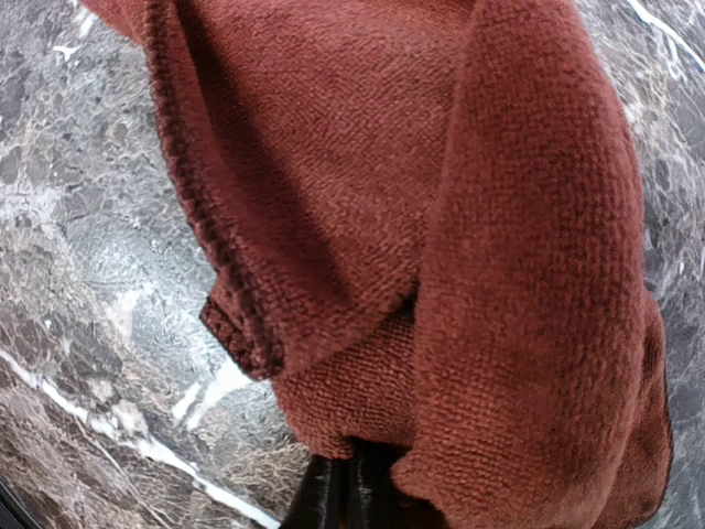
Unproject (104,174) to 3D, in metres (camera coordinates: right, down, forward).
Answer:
(-0.077, -0.029, 0.103)

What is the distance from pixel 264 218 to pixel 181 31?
55 mm

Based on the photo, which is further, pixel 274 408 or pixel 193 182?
pixel 274 408

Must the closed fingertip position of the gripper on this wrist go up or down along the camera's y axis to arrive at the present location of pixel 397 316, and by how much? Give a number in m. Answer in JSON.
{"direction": "up", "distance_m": 0.042}

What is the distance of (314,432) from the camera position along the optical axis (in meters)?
0.081

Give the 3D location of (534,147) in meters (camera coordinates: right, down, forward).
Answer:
(0.027, -0.017, 0.047)

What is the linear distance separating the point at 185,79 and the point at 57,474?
0.491ft

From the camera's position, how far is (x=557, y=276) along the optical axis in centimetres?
4.6

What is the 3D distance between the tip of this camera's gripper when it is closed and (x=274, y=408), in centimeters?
2.3

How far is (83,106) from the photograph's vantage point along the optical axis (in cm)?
10.4

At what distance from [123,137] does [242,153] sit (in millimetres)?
54

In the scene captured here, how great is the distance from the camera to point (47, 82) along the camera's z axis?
10.6 centimetres

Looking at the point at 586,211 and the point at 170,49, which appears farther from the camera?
the point at 170,49

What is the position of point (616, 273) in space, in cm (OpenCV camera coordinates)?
(3.7, 0.1, 4.1)

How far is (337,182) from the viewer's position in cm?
8.0

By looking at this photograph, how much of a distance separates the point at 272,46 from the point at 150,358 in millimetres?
93

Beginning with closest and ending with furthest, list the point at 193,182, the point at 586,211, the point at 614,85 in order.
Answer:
the point at 586,211
the point at 193,182
the point at 614,85

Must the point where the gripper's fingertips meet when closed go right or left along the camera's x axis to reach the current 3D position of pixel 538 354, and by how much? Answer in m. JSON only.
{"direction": "right", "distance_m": 0.028}

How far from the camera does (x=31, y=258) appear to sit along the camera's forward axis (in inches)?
4.12

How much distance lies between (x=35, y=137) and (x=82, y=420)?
0.106 metres

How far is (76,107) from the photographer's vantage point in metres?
0.104

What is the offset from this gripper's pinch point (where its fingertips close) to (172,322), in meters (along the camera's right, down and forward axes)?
(-0.049, -0.036, 0.007)

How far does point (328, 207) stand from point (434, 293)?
31mm

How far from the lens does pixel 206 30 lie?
0.265 ft

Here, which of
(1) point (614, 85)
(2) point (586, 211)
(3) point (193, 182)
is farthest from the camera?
(1) point (614, 85)

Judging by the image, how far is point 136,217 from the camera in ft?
0.333

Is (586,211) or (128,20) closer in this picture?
(586,211)
